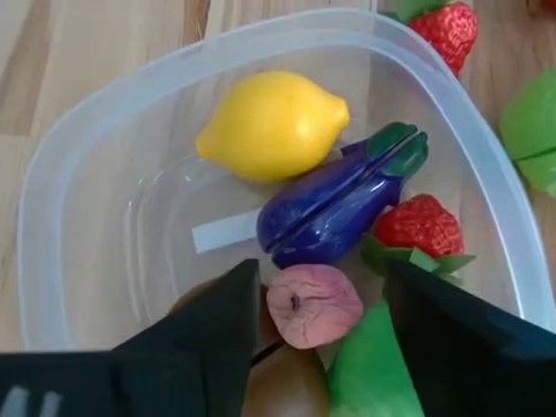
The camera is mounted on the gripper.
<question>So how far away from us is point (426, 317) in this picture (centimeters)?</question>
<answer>7.9 centimeters</answer>
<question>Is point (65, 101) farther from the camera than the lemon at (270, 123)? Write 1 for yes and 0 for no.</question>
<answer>1</answer>
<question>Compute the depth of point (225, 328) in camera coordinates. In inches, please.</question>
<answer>2.8 inches</answer>
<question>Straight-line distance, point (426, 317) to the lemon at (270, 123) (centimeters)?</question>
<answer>8.6 centimeters</answer>
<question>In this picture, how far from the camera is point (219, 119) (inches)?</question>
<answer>5.7 inches</answer>
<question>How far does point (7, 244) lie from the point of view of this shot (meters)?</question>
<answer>0.198 meters</answer>
